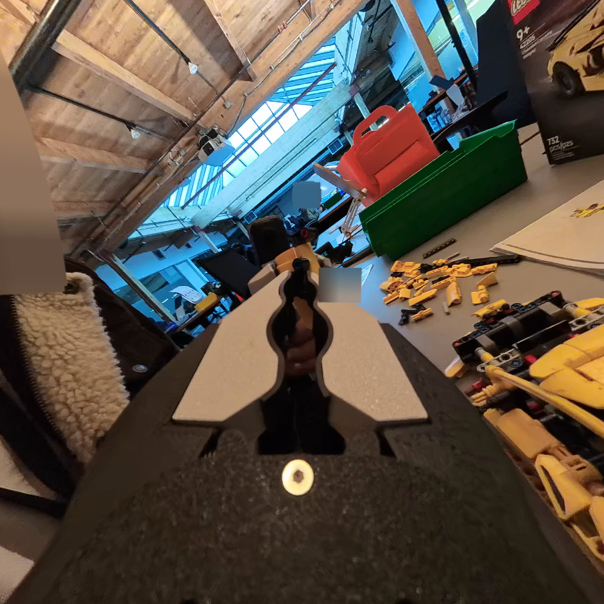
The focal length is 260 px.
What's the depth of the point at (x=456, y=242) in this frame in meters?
0.429
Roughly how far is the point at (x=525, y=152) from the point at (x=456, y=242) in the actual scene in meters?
0.371
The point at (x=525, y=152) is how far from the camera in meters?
0.575
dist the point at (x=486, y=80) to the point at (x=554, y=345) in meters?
1.515
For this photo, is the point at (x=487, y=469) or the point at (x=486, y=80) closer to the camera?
point at (x=487, y=469)
